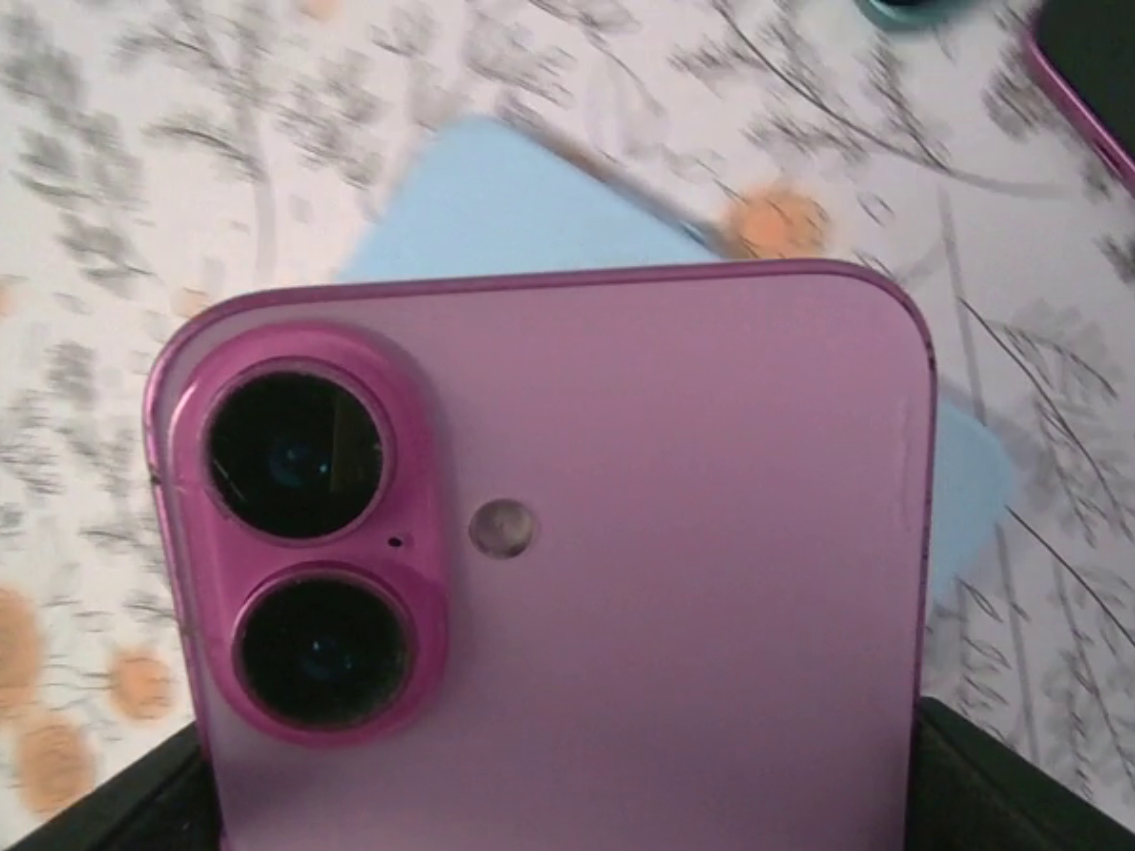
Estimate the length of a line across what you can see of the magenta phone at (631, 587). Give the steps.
True span: about 6.9 cm
Edge pixels: (174, 587), (922, 587)
Span in pixels = 922 - 174 = 748 px
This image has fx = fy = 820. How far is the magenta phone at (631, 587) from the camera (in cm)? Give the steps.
Distance = focal length * true span / span in pixels = 820 * 6.9 / 748 = 7.6 cm
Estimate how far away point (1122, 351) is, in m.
0.158
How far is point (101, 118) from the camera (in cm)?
24.1
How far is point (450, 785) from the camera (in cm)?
7.7
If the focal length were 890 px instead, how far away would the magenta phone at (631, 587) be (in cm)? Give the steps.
Distance = focal length * true span / span in pixels = 890 * 6.9 / 748 = 8.2 cm
